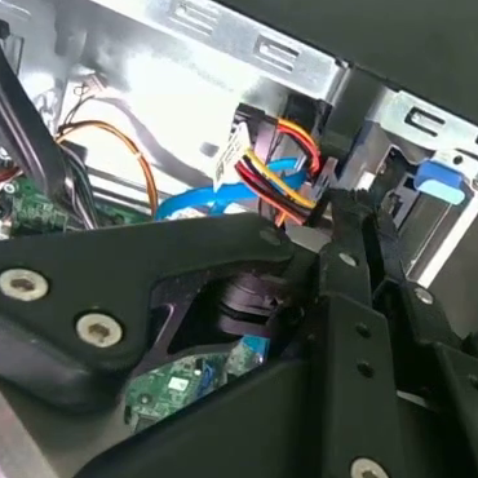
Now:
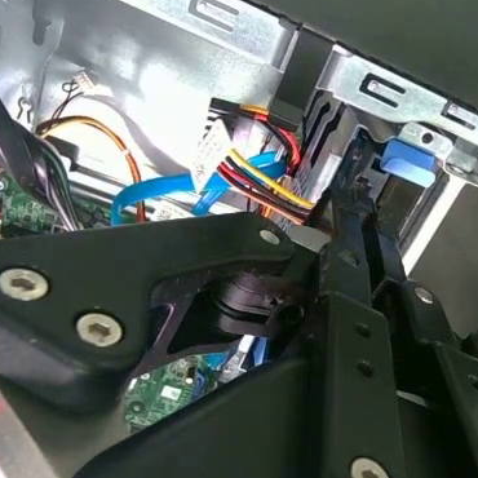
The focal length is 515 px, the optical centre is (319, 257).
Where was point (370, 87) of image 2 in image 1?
[413, 119]
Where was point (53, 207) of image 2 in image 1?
[77, 214]
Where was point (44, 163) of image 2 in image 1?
[71, 173]
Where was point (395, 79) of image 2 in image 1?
[437, 112]
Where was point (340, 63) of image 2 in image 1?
[388, 98]
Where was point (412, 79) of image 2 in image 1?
[452, 112]
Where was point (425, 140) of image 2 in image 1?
[456, 161]
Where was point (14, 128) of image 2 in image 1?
[54, 146]
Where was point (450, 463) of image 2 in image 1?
on the gripper
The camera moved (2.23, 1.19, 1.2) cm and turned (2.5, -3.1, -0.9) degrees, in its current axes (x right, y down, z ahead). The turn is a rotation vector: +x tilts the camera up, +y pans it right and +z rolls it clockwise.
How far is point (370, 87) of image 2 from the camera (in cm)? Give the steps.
Same point in image 1: (413, 119)
Lens distortion: small
With the camera's turn undone = (413, 119) rotated by (-2.5, 3.1, 0.9) degrees = (443, 143)
Disparity in x = 443 - 370 = 73 px
Pixels from centre = 443 - 319 = 124 px
Depth = (focal length · move right - pixels from centre · move ahead) / disparity = (515 · 2.23 - 124 · 1.2) / 73 = (1148.45 - 148.8) / 73 = 999.65 / 73 = 13.7 cm
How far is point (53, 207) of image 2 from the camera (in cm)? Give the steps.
Same point in image 1: (77, 214)
Lens distortion: small
With the camera's turn undone = (77, 214) rotated by (-2.5, 3.1, 0.9) degrees = (111, 234)
Disparity in x = 111 - 53 = 58 px
Pixels from centre = 111 - 319 = -208 px
Depth = (focal length · move right - pixels from centre · move ahead) / disparity = (515 · 2.23 - (-208) · 1.2) / 58 = (1148.45 - (-249.6)) / 58 = 1398.05 / 58 = 24.1 cm
